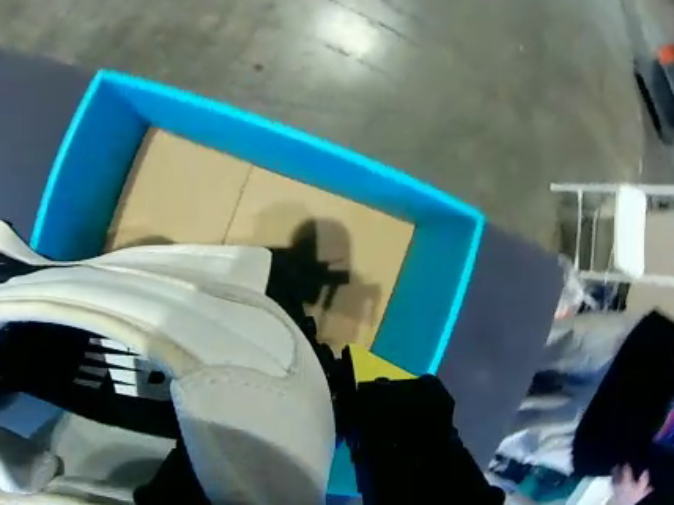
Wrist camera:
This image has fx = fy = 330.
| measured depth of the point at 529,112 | 138.8 cm |
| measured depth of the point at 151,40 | 101.1 cm |
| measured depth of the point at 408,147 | 125.1 cm |
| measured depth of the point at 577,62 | 150.5 cm |
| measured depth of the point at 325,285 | 38.7 cm |
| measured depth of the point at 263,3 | 109.8 cm |
